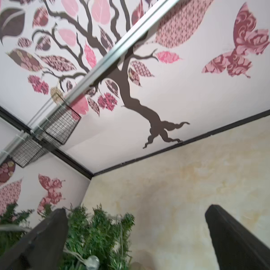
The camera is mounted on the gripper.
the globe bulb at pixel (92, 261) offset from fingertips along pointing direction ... 6.7 centimetres
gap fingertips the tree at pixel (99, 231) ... 24.6 centimetres
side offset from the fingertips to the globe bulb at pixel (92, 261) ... 7.4 centimetres left
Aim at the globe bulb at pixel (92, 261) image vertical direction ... Down
